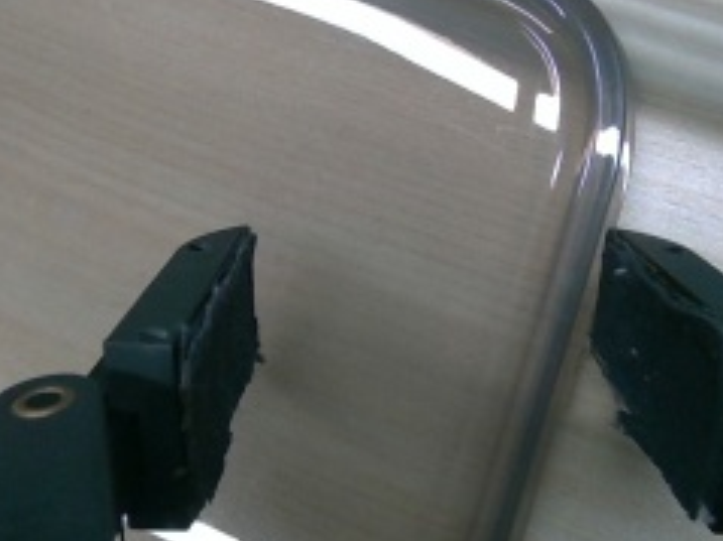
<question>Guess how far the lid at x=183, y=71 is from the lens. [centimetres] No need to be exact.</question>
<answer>13 cm</answer>
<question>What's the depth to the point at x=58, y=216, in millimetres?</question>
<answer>125 mm</answer>
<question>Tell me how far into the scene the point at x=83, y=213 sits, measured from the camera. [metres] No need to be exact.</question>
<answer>0.12 m</answer>
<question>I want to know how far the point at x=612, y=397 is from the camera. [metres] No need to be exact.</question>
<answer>0.11 m</answer>
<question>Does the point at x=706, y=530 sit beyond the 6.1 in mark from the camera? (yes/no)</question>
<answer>no</answer>
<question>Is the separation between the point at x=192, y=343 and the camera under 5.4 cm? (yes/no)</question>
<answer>no</answer>
